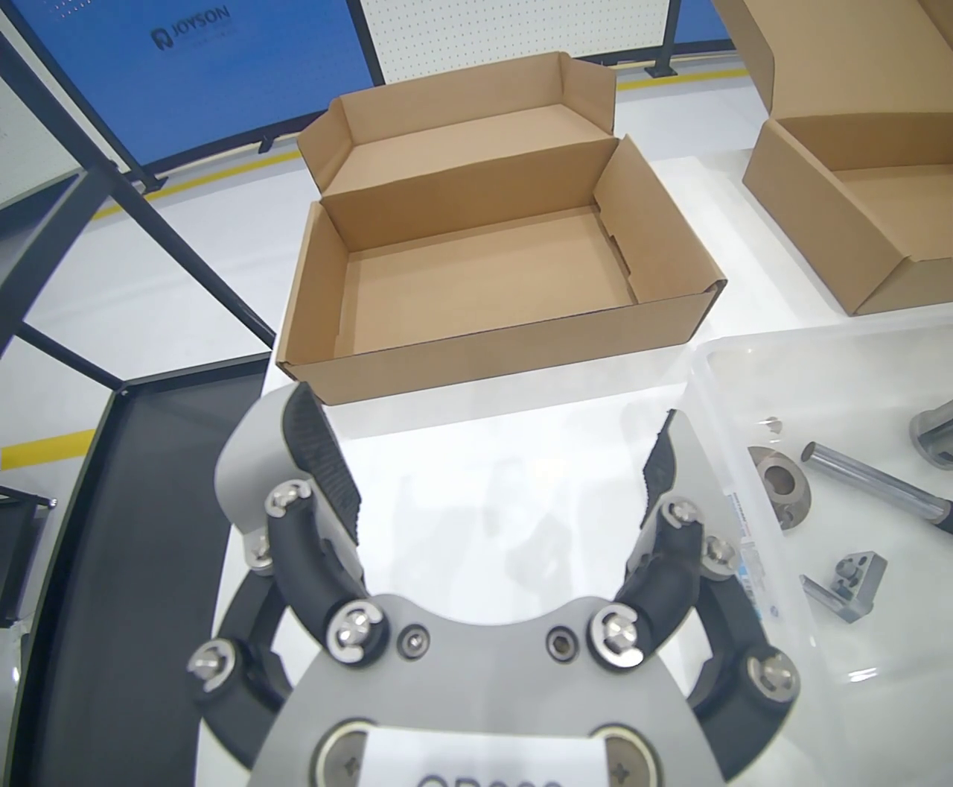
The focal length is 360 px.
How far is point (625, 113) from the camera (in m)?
1.361
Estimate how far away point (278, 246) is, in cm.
112.4
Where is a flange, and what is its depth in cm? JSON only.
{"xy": [782, 481], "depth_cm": 22.1}
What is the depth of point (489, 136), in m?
0.421
